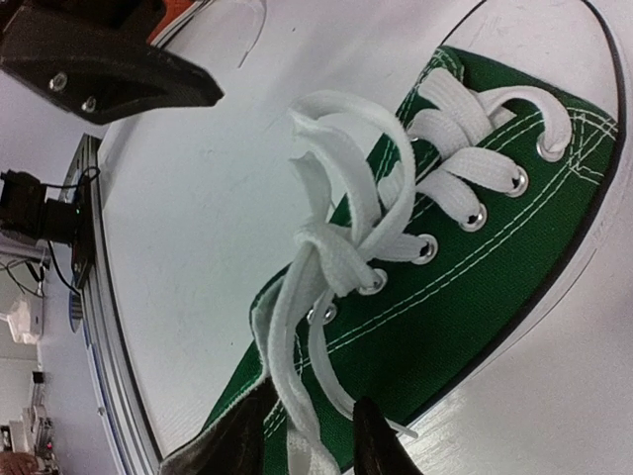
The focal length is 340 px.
Of point (109, 42) and point (426, 46), the lower depth value goes to point (109, 42).
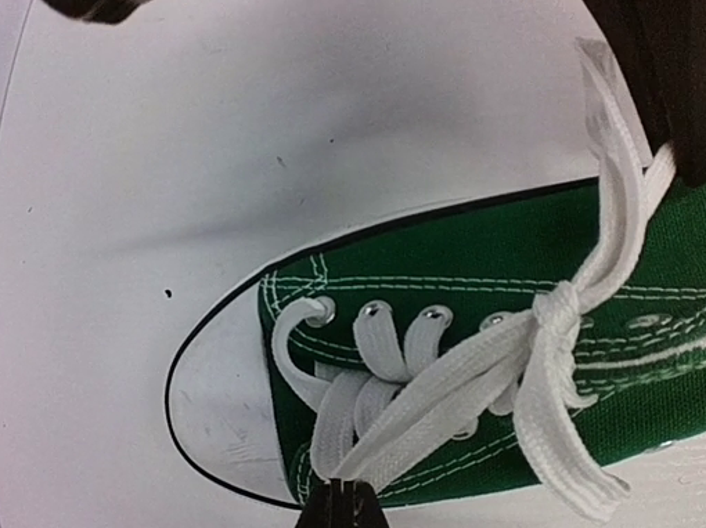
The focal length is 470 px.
Of point (13, 514) and point (522, 166), the lower depth value goes to point (522, 166).
